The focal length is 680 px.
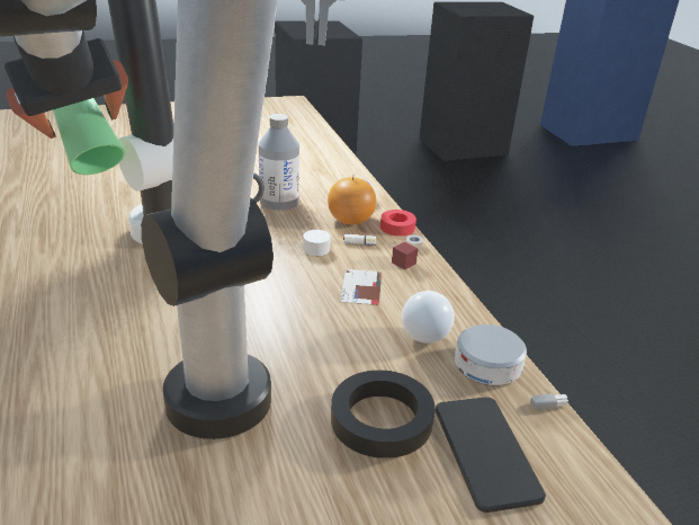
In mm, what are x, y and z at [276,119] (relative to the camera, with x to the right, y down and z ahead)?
(-116, -227, 1111)

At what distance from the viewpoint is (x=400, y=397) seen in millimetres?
777

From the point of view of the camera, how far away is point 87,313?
897mm

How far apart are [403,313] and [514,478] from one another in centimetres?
25.8

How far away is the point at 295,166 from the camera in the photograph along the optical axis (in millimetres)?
1148

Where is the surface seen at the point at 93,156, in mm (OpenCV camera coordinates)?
(-350, -145, 966)

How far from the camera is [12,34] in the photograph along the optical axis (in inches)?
27.18

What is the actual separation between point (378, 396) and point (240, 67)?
0.428 meters

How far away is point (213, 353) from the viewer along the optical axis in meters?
0.685

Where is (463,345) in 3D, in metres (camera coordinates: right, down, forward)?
(0.137, 0.100, 0.818)

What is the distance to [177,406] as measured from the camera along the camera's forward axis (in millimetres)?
710

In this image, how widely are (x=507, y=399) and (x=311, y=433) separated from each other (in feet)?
0.769

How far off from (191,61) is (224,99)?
0.034m

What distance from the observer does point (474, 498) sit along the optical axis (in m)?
0.656

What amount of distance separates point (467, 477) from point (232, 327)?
27.9cm

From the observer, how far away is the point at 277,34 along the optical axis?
2.831m

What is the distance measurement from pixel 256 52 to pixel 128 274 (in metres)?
0.572

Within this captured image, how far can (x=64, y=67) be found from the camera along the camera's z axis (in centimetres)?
76.7
